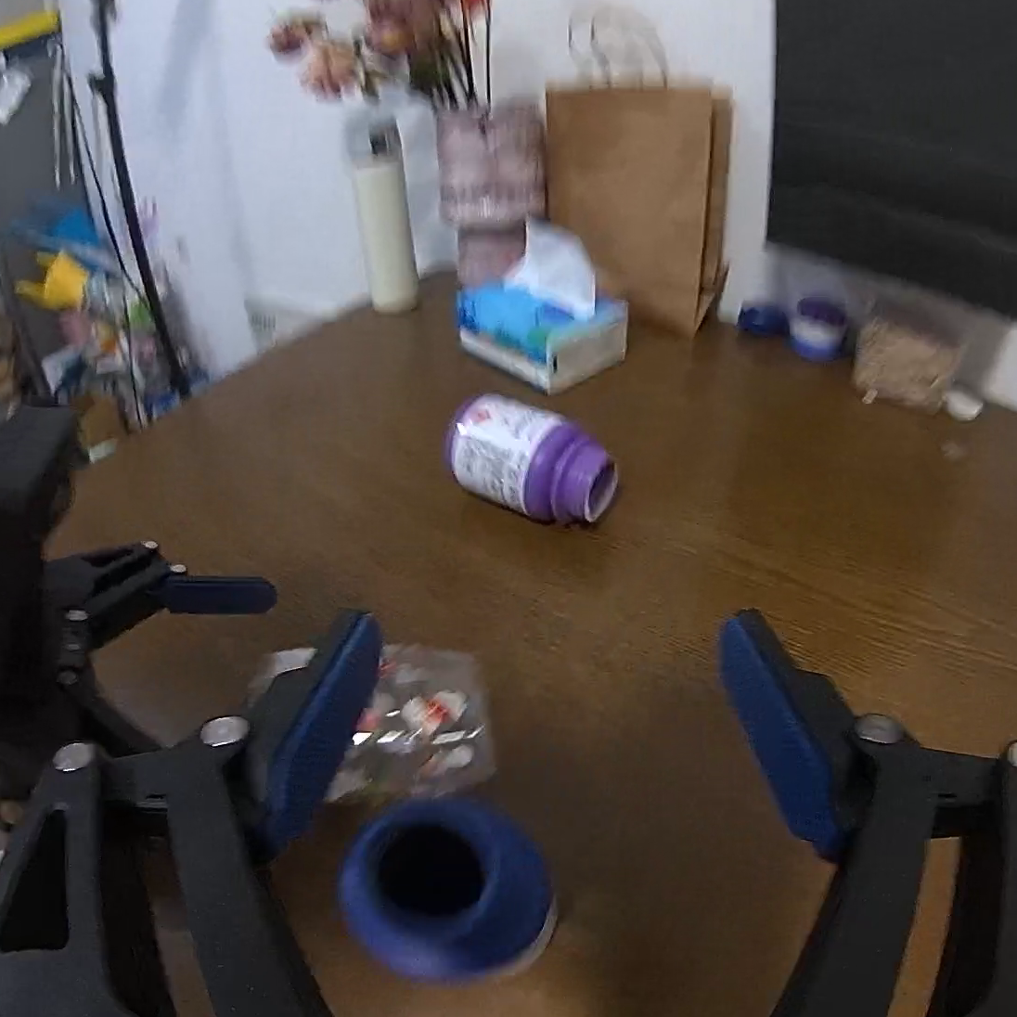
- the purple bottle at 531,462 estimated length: 112 mm
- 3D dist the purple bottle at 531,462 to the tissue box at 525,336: 186 mm
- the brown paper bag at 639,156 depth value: 526 mm
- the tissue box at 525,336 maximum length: 161 mm
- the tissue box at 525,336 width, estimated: 74 mm
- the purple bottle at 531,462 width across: 64 mm
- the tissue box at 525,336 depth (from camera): 481 mm
